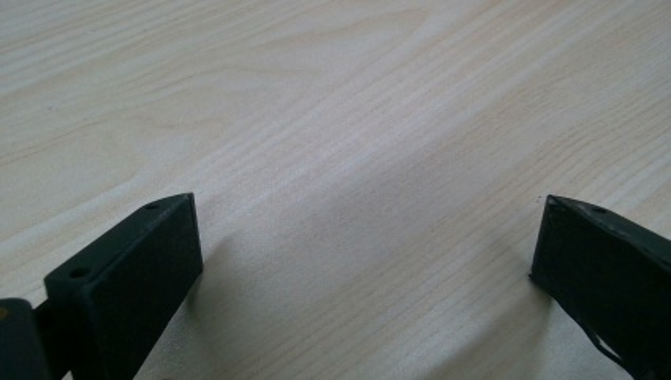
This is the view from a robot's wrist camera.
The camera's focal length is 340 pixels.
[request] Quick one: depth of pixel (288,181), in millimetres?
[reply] about 111 mm
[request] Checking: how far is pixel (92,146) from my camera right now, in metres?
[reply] about 0.118 m
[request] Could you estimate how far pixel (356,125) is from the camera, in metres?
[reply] about 0.120 m
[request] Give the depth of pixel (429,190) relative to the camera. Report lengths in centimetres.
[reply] about 10.8 cm
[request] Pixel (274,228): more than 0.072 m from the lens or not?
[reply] yes
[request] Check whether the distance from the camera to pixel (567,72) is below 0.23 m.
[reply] yes
